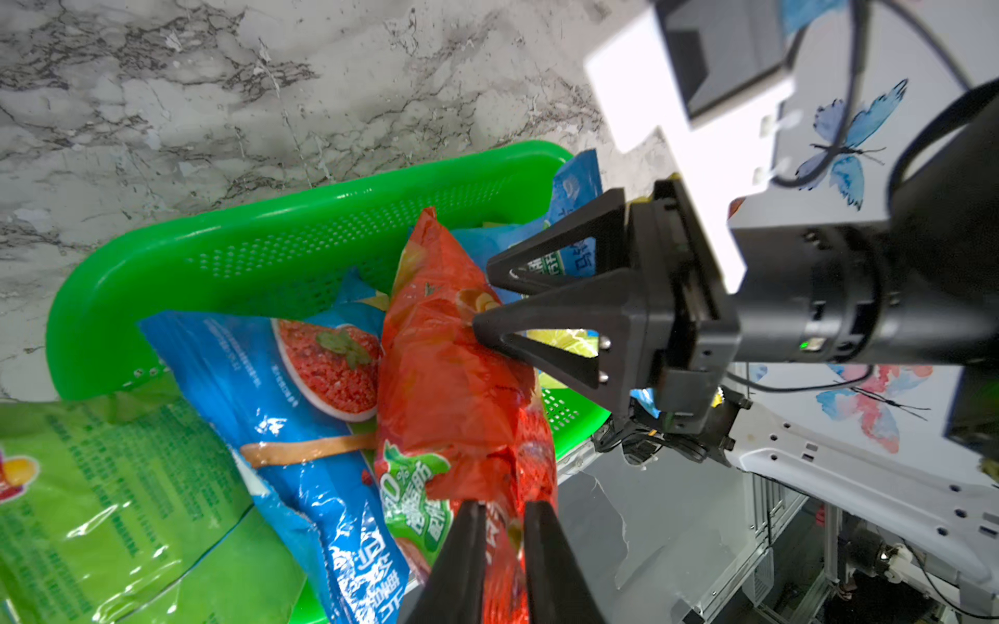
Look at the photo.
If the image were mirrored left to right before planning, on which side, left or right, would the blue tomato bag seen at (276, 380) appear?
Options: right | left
right
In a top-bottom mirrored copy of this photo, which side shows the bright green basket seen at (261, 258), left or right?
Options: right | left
left
